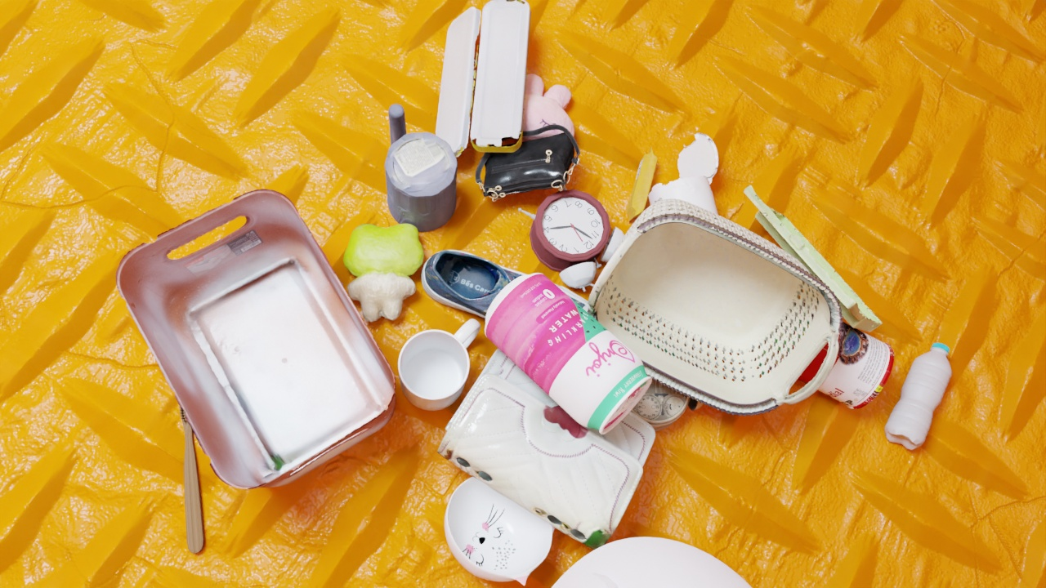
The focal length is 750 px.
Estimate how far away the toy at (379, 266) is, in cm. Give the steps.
Edge pixels: (373, 224), (373, 322)
Actual span ≈ 11.2 cm
Apparent span = 322 − 224 = 98 px
Depth = focal length × actual span / apparent span = 750 × 11.2 / 98 = 85.7 cm
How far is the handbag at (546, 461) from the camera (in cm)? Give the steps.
Edge pixels: (462, 399), (634, 493)
Actual span ≈ 20.6 cm
Apparent span = √((634 − 462)² + (493 − 399)²) = 196 px
Depth = focal length × actual span / apparent span = 750 × 20.6 / 196 = 78.8 cm
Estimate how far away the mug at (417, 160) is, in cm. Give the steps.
Edge pixels: (401, 105), (399, 223)
Actual span ≈ 13.6 cm
Apparent span = √((401 − 399)² + (223 − 105)²) = 118 px
Depth = focal length × actual span / apparent span = 750 × 13.6 / 118 = 86.4 cm
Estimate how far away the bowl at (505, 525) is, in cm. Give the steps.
Edge pixels: (447, 505), (542, 562)
Actual span ≈ 11.7 cm
Apparent span = √((542 − 447)² + (562 − 505)²) = 111 px
Depth = focal length × actual span / apparent span = 750 × 11.7 / 111 = 79.1 cm
